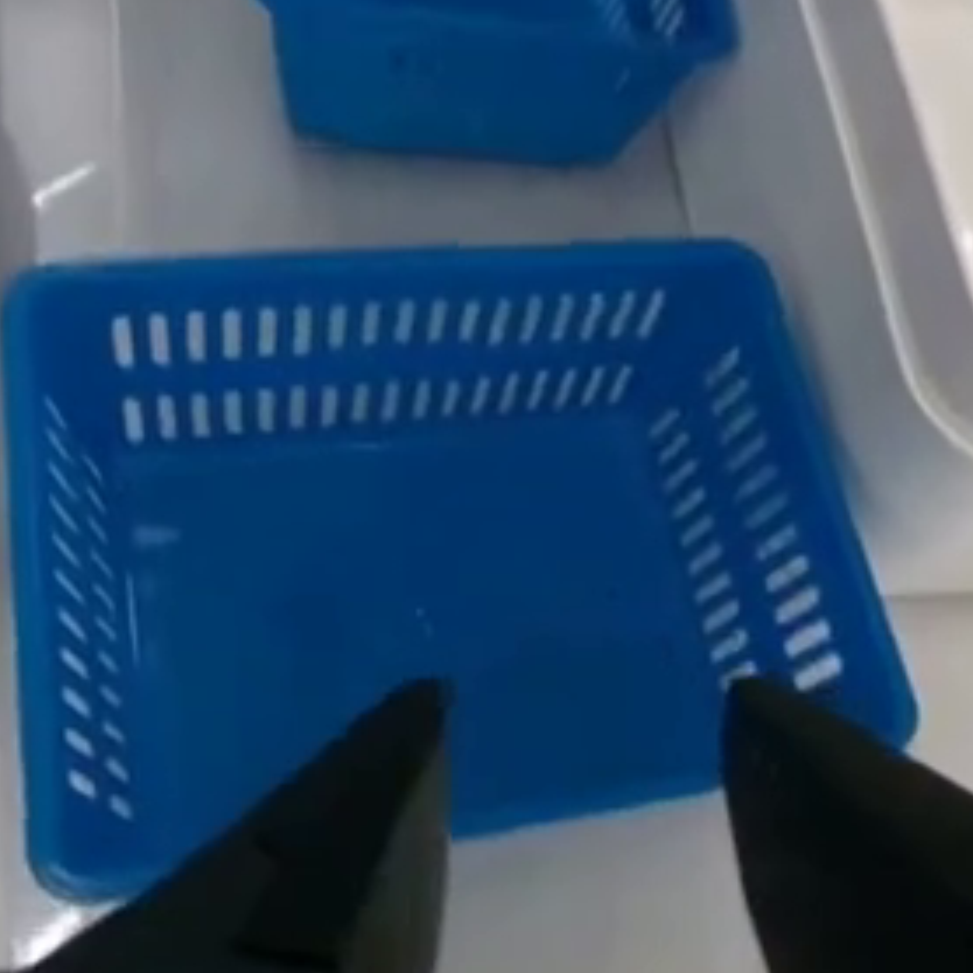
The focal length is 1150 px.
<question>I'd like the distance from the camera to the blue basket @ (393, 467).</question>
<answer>It's about 26.4 cm away.</answer>
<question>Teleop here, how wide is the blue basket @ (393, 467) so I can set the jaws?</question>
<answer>Probably around 14.9 cm.</answer>
